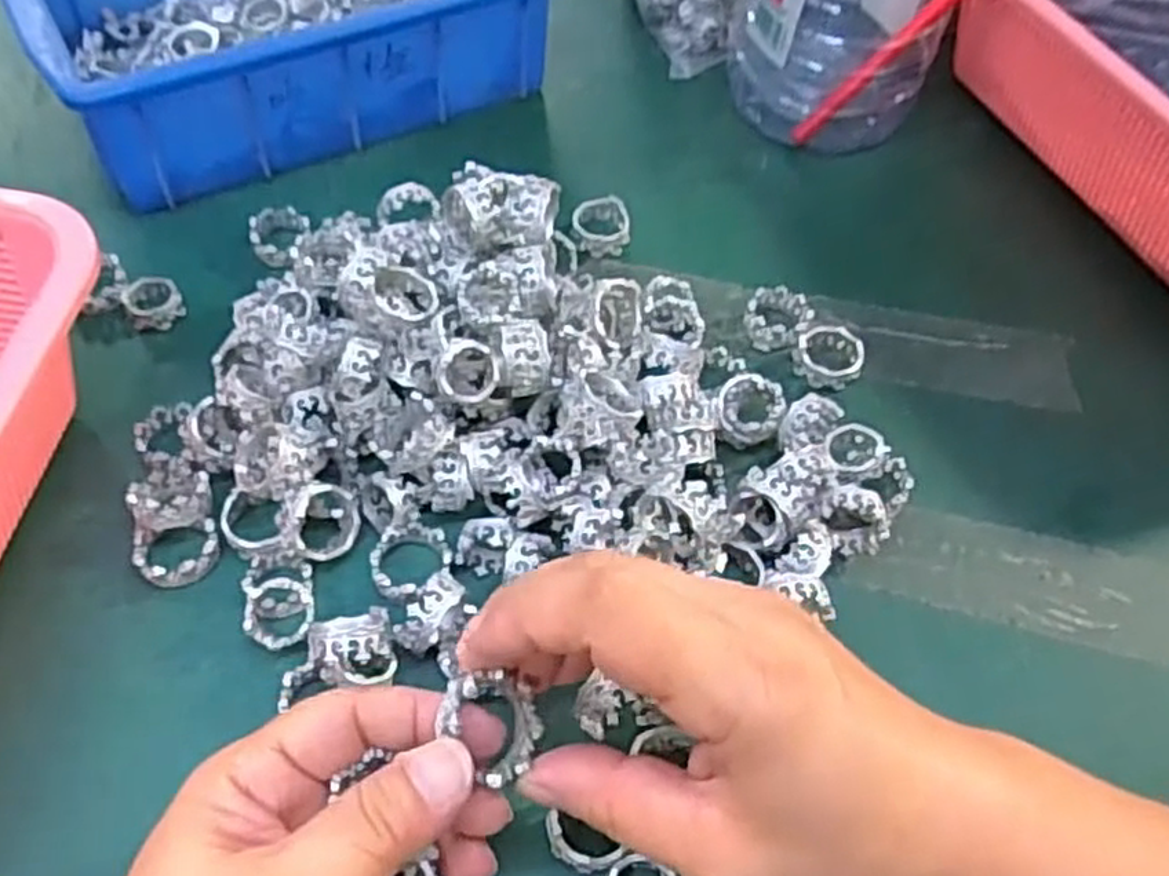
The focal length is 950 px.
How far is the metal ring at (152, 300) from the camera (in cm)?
40.3
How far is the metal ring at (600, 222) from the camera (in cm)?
44.0
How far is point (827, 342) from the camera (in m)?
0.39
